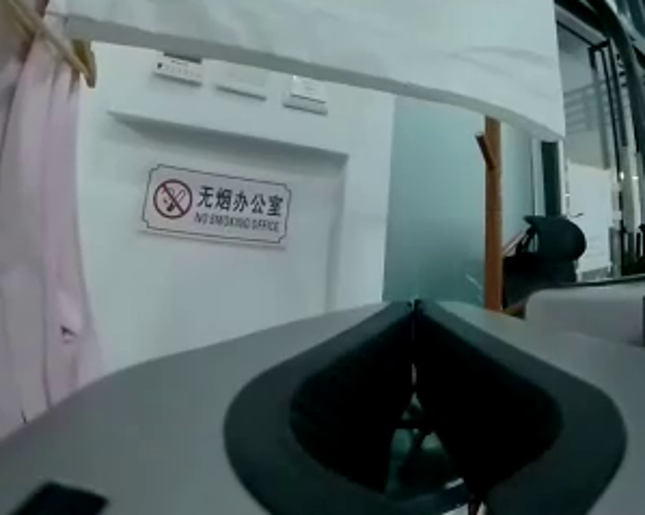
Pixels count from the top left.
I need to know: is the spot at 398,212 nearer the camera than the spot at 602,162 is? Yes.
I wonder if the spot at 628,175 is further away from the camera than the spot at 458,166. Yes.
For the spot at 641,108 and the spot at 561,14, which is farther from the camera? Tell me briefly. Looks like the spot at 561,14.
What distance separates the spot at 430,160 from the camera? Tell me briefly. Maybe 103.0 centimetres.
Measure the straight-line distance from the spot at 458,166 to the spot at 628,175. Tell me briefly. Approximately 127.9 centimetres.
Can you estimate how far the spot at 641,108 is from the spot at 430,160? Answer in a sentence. My estimate is 76.0 centimetres.
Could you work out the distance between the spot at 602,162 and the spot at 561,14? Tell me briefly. 88.5 centimetres
